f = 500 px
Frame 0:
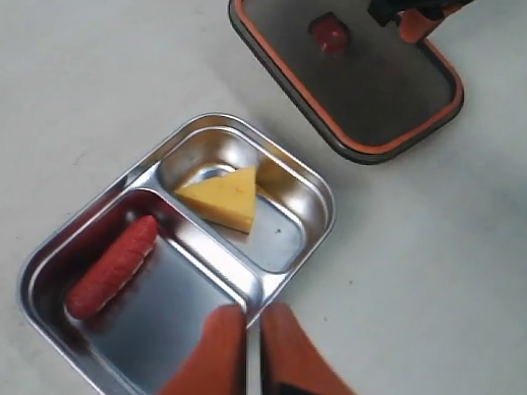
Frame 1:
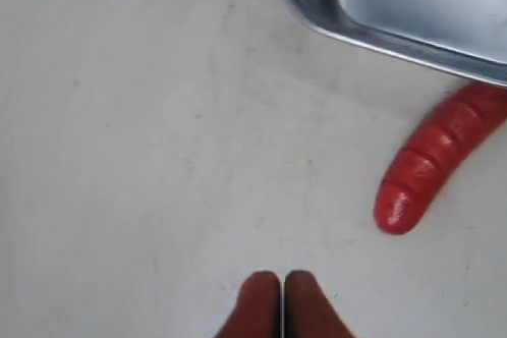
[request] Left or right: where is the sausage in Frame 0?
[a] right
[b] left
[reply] b
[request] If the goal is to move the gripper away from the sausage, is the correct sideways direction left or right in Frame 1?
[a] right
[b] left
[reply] b
